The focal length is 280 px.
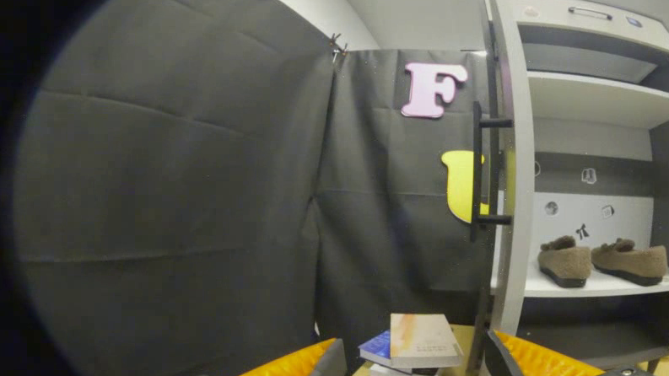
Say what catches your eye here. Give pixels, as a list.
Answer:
- black handle (477, 175)

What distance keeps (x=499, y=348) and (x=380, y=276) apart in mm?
964

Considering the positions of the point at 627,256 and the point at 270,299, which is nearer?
the point at 627,256

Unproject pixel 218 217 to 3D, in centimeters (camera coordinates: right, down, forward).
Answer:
(-36.1, 9.5, 77.5)

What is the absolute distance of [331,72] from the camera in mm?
1292

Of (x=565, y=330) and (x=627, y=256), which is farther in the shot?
(x=565, y=330)

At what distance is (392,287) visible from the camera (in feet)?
3.22

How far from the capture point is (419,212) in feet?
3.20

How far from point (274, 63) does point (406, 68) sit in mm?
617

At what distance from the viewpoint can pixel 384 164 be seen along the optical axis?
42.07 inches

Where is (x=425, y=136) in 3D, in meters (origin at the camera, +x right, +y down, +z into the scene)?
(0.357, -0.243, 1.022)

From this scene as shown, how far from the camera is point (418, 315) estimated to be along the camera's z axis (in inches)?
31.52

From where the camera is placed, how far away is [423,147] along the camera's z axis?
1016 millimetres

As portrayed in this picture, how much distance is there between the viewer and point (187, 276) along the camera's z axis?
658 mm

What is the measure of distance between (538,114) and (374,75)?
83.6 centimetres

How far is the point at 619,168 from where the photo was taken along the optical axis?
422 millimetres

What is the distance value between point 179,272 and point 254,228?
31.8 centimetres

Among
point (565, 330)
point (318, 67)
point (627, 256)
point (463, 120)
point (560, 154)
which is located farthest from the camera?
point (318, 67)
